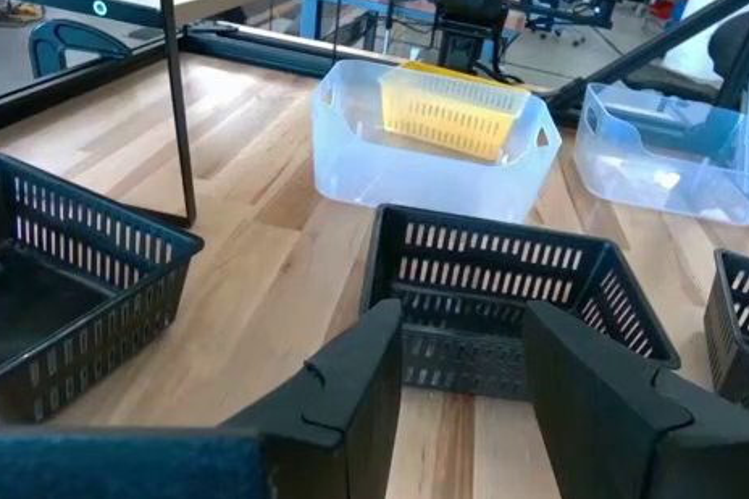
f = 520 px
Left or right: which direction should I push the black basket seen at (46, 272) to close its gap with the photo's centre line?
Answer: right
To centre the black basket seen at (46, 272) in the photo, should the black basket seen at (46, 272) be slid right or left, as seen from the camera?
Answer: right
